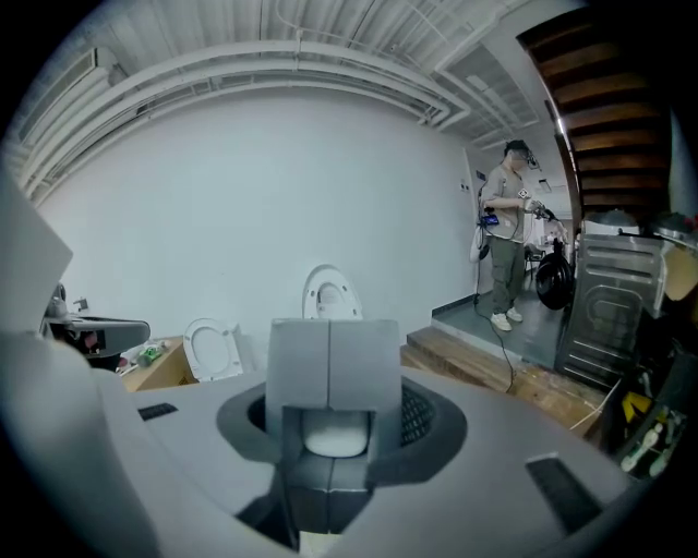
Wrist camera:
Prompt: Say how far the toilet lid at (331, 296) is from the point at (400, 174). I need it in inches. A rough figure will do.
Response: 52 inches.

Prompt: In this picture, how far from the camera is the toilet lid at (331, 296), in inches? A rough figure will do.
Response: 46 inches.

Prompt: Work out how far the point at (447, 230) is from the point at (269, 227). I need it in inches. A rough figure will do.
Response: 71 inches.

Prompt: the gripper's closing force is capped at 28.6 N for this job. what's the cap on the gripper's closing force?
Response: the closing force is capped at 28.6 N.

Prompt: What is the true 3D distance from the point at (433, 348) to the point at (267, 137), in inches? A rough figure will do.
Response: 87 inches.

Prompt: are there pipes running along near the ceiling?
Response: yes, several pipes run along up near the ceiling.

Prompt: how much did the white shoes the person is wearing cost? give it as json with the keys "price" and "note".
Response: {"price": null, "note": "can't tell the price of the shoes from a photo"}

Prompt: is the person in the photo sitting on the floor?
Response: no, the person is standing up.

